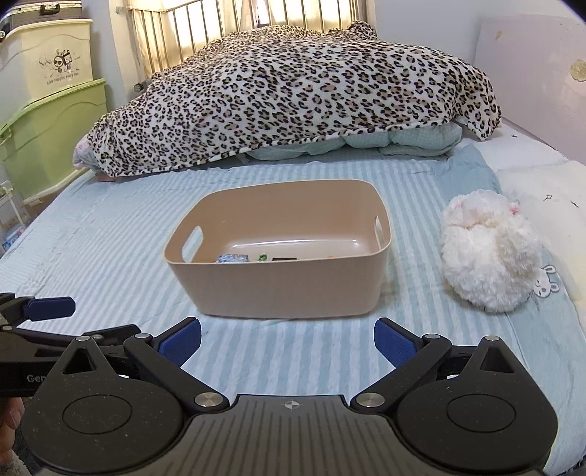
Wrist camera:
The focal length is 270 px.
Looking at the white toy seen at column 491, row 264 and the leopard blanket seen at column 293, row 95, what sits nearer the lens is the white toy.
The distance between the lens and the bin seen at column 289, row 289 is 32.2 centimetres.
The picture puts point column 319, row 217 at a depth of 47.8 centimetres.
The z-distance from the camera to point column 206, row 50 is 122.3 centimetres.
The scene depth at point column 195, row 146 is 76.9 centimetres.
The depth of point column 189, row 369 is 32.2 centimetres.
The real-world distance between the white toy seen at column 491, row 264 and the bin seen at column 289, row 289 is approximately 27.6 centimetres.
